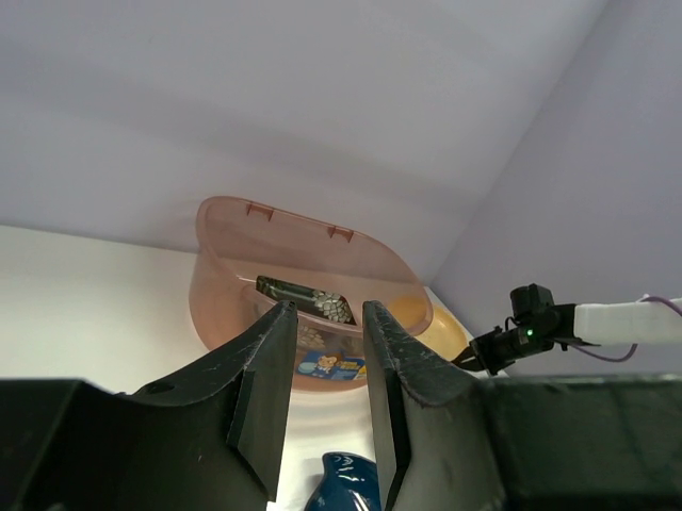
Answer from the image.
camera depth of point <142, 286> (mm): 671
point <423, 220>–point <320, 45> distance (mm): 503
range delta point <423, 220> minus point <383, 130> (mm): 206
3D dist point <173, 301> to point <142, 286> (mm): 55
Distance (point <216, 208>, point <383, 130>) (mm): 373
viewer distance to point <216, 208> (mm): 705
